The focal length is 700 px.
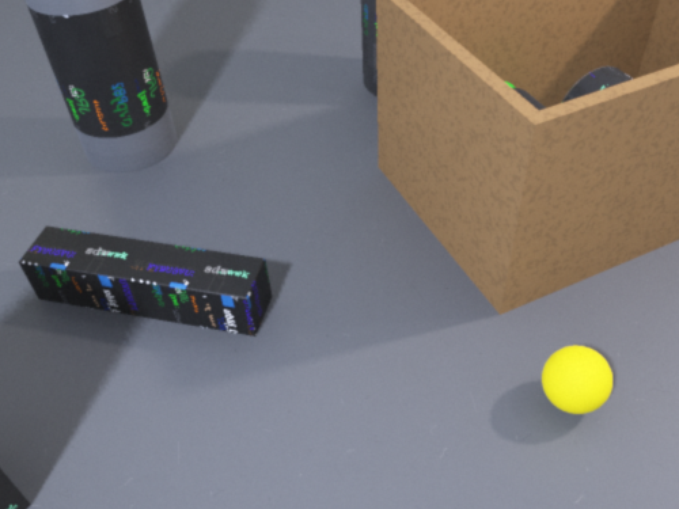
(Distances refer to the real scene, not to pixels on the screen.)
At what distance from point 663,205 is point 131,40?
0.443m

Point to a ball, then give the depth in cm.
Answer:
(577, 379), 43.3 cm

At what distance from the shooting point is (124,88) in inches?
24.00

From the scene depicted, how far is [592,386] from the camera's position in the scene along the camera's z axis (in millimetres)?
432

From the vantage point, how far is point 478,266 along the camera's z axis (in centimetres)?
53.0

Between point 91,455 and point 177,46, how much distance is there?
1.720ft

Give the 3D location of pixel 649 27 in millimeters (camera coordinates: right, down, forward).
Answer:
(297, -217, 674)

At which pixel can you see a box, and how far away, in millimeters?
(150,280), 506 millimeters

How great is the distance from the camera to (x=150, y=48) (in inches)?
24.45

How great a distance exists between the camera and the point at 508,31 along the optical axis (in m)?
0.602

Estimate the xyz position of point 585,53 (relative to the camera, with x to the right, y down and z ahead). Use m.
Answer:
(0.231, -0.188, 0.660)

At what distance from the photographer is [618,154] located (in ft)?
1.495

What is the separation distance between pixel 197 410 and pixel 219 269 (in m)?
0.101

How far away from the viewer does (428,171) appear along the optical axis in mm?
556

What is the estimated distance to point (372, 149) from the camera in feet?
2.206
